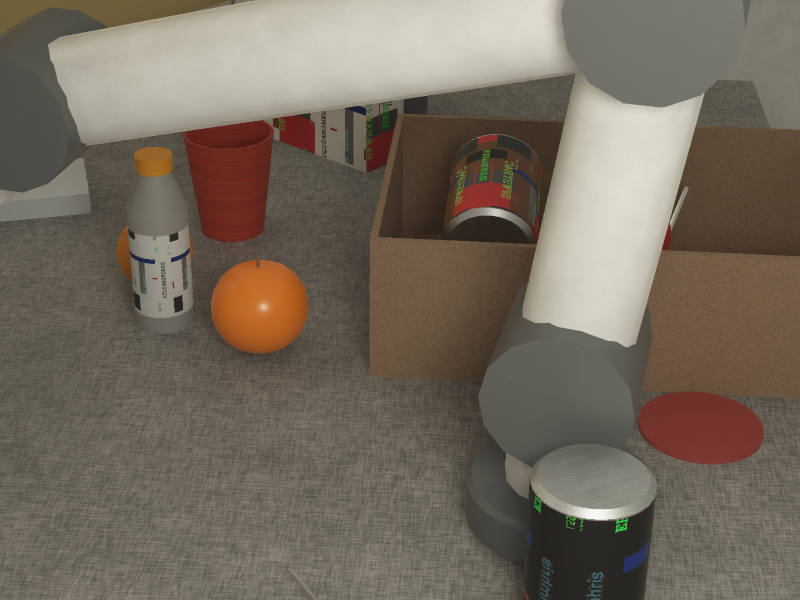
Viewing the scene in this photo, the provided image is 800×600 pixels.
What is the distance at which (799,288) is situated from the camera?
110.9cm

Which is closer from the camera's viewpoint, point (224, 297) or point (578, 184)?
point (578, 184)

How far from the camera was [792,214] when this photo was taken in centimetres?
135.6

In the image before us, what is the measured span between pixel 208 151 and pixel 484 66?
52.1cm

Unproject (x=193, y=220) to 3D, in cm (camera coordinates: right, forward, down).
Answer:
(-19.7, 142.2, -7.6)

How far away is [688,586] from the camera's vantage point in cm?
95.4

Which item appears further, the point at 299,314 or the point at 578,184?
the point at 299,314

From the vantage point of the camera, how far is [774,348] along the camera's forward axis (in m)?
1.134

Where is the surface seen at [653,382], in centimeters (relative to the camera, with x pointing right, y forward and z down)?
(19.7, 115.7, 6.4)

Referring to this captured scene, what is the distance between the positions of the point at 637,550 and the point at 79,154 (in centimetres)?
46.3

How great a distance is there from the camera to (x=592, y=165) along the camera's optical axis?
854mm

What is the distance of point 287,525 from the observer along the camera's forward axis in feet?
3.298

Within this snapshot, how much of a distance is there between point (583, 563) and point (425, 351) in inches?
13.20

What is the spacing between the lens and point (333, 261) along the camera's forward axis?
1350 millimetres

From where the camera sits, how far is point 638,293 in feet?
2.952

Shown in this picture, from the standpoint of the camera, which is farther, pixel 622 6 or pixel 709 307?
pixel 709 307

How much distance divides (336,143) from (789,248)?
47.0 centimetres
